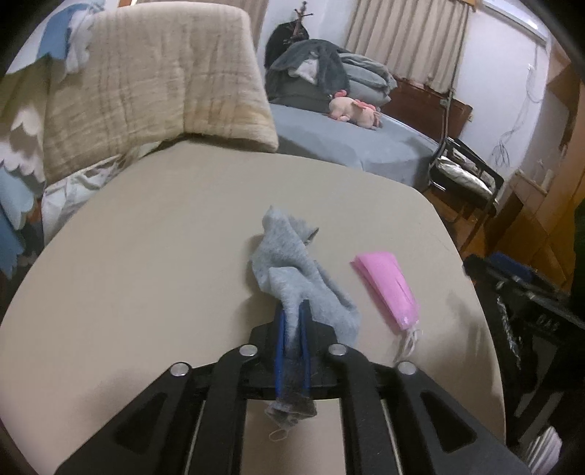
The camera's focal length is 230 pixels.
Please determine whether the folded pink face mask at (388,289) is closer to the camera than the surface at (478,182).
yep
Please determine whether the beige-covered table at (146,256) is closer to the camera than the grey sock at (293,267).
nope
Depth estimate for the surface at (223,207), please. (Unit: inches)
9.8 inches
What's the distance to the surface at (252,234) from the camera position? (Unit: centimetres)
22.8 centimetres
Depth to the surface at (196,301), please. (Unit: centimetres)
16.2 centimetres
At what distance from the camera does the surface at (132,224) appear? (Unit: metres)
0.201 metres
